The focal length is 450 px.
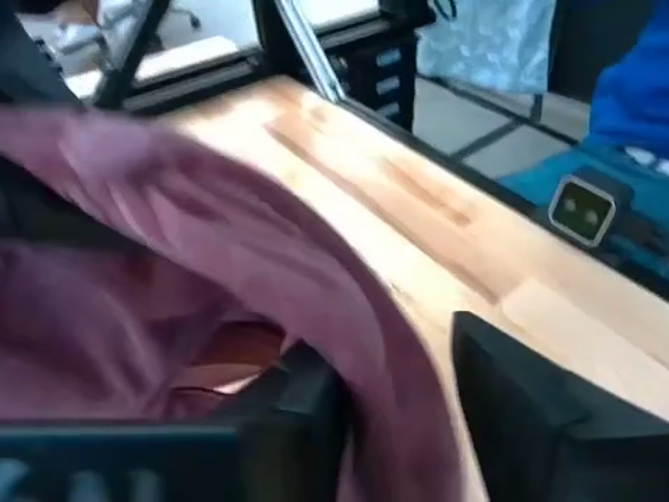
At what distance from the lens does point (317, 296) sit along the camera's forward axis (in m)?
0.094

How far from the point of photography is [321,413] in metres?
0.068

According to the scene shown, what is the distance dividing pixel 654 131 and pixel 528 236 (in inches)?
12.50

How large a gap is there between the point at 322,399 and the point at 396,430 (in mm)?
29

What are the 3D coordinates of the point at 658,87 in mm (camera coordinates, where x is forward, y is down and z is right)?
(510, -198, 391)

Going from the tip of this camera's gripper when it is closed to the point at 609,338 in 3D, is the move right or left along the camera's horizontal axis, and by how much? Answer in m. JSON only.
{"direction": "right", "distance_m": 0.163}

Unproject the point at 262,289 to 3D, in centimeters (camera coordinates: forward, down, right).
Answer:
(9.6, 0.8, -1.5)

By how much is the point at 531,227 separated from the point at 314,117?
0.279 metres

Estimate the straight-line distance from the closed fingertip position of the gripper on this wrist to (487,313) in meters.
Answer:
0.218

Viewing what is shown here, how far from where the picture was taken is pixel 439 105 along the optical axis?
238.6cm

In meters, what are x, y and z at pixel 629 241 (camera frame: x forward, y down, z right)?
(0.311, -0.007, 0.215)

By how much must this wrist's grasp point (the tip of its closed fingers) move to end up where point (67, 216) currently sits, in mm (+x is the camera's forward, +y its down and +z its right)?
(7, -28, -84)

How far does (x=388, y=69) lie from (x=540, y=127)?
1752 millimetres

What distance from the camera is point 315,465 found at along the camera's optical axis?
0.066 meters

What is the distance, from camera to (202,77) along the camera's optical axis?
1.898 feet

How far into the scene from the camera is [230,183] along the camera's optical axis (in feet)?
0.354

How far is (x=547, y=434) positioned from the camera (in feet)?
0.192

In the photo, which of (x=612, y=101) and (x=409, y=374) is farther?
(x=612, y=101)

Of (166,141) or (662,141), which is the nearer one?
(166,141)

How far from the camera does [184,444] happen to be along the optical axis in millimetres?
36

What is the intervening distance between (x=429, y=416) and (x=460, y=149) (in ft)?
6.922

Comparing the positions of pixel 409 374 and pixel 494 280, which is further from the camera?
pixel 494 280

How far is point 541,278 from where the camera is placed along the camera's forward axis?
0.324 metres

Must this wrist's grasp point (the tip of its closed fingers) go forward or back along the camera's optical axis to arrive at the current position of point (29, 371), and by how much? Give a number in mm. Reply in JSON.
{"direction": "forward", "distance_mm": 31}

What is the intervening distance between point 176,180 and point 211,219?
1.3 cm

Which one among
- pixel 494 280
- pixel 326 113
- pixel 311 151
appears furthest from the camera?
pixel 326 113

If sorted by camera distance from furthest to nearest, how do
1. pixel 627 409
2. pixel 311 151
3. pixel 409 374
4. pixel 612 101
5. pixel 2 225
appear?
pixel 612 101 > pixel 311 151 > pixel 2 225 > pixel 409 374 > pixel 627 409
